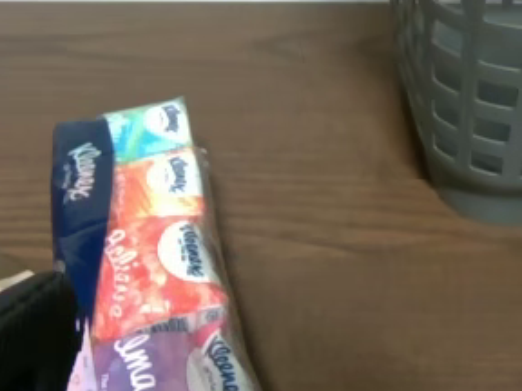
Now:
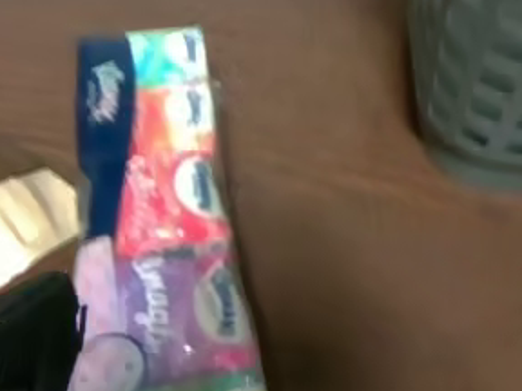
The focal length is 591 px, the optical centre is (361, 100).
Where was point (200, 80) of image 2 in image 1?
[183, 147]
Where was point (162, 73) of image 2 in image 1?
[142, 146]
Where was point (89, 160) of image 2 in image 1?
[65, 242]
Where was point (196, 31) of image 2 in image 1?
[177, 103]
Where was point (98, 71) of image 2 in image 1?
[75, 154]
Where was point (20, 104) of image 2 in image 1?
[0, 209]
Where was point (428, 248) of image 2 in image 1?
[458, 297]
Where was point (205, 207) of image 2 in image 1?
[195, 272]
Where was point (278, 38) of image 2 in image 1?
[268, 109]
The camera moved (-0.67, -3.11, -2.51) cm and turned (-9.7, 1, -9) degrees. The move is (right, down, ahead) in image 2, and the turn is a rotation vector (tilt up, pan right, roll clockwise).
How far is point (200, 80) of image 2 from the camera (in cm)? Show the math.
Same point in image 1: (183, 147)
Lens distortion: small
Corrected for the turn = (183, 147) rotated by (9.7, -1, 9) degrees = (173, 17)
Shift in y = 17 - 80 = -63 px
Pixels from centre = 17 - 100 = -83 px
Depth = (focal length · move down - pixels from centre · move ahead) / shift = (591 · (-3.11) - (-83) · (-2.51)) / (-63) = (-1838.01 - 208.33) / (-63) = -2046.34 / (-63) = 32.5 cm
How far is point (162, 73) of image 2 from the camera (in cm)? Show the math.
Same point in image 1: (142, 146)
Lens distortion: small
Corrected for the turn = (142, 146) rotated by (9.7, -1, 9) degrees = (132, 10)
Shift in y = 10 - 73 = -63 px
Pixels from centre = 10 - 100 = -90 px
Depth = (focal length · move down - pixels from centre · move ahead) / shift = (591 · (-3.11) - (-90) · (-2.51)) / (-63) = (-1838.01 - 225.9) / (-63) = -2063.91 / (-63) = 32.8 cm
